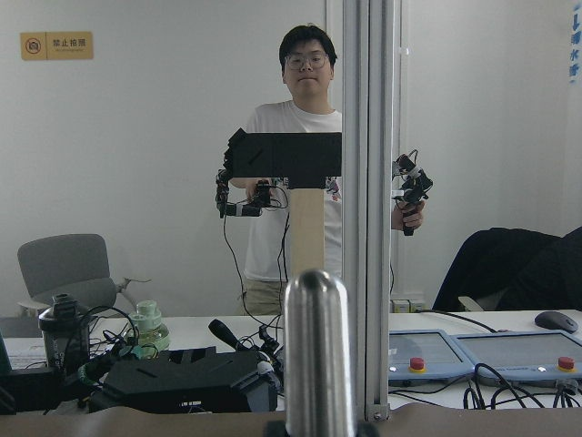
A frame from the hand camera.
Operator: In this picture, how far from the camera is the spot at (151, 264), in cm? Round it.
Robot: roughly 243 centimetres
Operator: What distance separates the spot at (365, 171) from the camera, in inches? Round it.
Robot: roughly 21 inches
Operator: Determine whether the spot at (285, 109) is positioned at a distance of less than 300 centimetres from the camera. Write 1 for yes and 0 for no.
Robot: 1
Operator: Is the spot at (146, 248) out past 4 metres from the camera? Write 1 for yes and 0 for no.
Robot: 0
